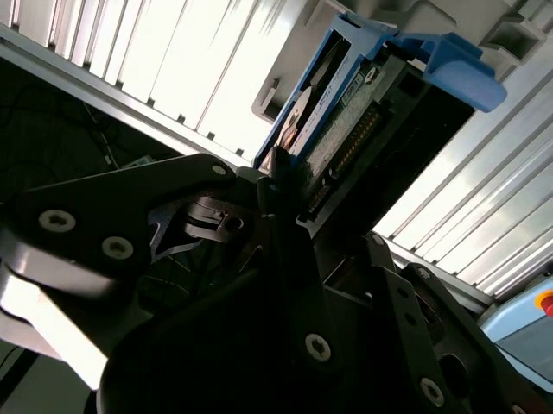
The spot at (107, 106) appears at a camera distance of 40.8 centimeters.
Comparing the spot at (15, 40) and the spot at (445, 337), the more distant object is the spot at (15, 40).
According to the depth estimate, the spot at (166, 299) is 179.1 centimeters from the camera.
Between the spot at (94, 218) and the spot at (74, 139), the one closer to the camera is the spot at (94, 218).
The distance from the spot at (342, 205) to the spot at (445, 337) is 5.2 centimeters.
